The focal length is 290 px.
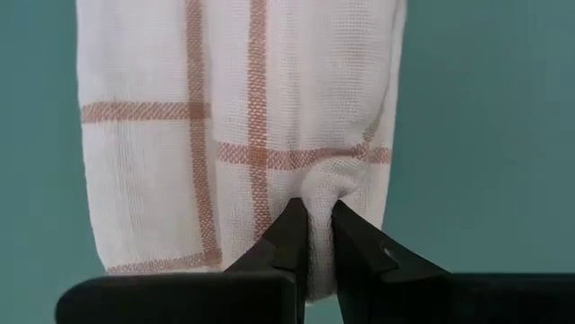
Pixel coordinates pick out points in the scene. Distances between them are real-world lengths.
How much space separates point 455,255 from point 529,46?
104 mm

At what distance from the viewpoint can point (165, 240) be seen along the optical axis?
12.5cm

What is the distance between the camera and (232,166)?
0.114 meters

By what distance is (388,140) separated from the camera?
0.116 metres

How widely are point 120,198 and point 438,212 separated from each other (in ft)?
0.486

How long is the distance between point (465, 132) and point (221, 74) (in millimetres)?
114

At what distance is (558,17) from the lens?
0.128m

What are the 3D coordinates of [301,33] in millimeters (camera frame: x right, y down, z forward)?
(4, -49, 109)

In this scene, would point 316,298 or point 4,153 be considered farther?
point 4,153

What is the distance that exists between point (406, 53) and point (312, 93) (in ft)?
0.186

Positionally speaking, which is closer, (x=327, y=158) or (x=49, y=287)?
(x=327, y=158)

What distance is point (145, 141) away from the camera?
12.3cm

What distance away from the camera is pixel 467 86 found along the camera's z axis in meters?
0.133

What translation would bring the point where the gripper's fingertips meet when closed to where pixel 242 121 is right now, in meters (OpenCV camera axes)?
(-0.028, -0.035, 0.001)

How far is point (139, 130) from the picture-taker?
123 mm

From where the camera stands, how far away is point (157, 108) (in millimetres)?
123

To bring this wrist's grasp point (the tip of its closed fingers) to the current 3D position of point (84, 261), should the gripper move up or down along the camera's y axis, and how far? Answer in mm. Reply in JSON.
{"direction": "down", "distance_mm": 32}

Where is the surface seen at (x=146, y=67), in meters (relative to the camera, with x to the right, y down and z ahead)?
(-0.061, -0.042, 0.123)

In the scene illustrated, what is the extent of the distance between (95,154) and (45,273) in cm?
8.8

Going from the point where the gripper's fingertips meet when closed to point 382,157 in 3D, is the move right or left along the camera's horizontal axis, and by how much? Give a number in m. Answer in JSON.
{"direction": "right", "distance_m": 0.026}

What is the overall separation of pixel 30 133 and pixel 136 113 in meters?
0.068

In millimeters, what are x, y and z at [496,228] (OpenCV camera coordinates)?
(104, 32, 145)

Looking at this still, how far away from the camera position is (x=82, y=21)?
0.404ft

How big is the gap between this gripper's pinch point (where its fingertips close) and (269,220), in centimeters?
1.8
